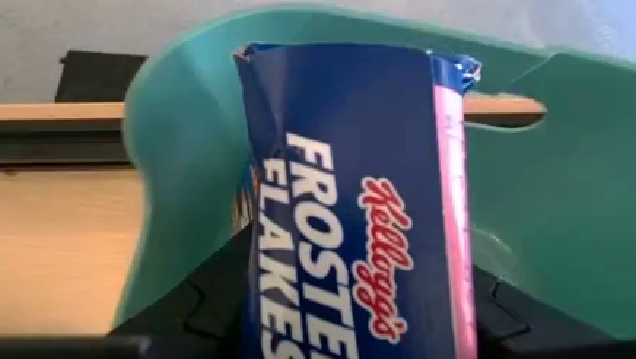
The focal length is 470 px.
(1) the depth at point x=485, y=186? Reply in plain English.
Solution: About 19.0 cm.
(2) Is point x=291, y=85 more than 20 cm from where the picture was taken?
Solution: no
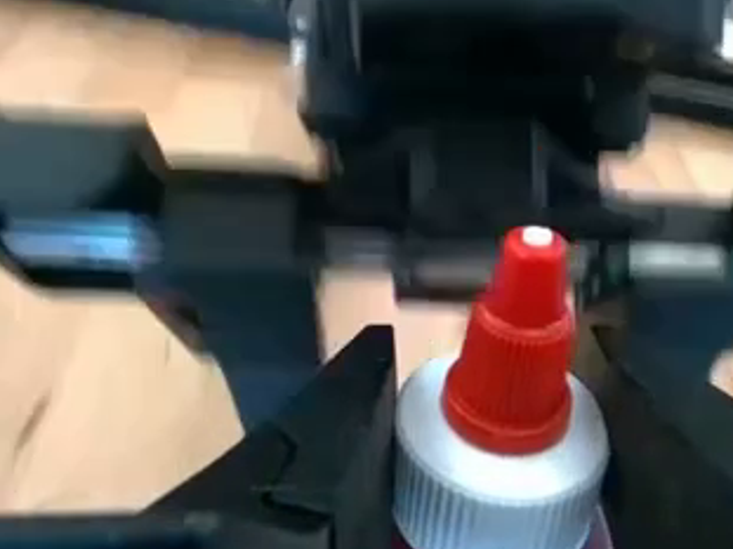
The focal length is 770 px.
(3) the depth at point x=432, y=111? Reply in plain English.
Solution: About 13.1 cm.
(4) Is point x=708, y=328 more than 5 cm from where the picture was taken?
Solution: yes
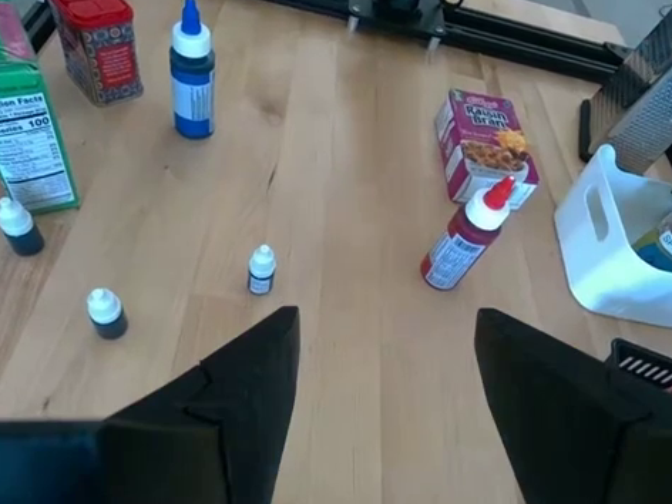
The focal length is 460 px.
(5) the depth at point x=29, y=153? Reply in plain English.
Solution: About 29.4 cm.
(6) Is point x=296, y=447 more than 37 cm from where the picture was taken?
Solution: no
